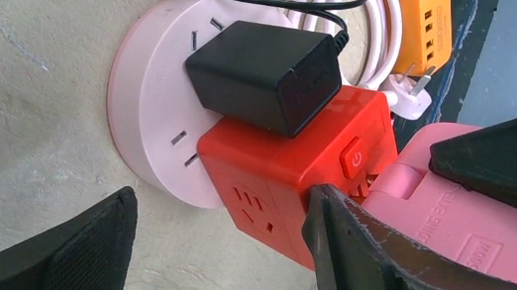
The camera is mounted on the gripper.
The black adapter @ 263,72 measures 4.1 cm across.
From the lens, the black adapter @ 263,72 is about 14.9 cm away.
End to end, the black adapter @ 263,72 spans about 6.1 cm.
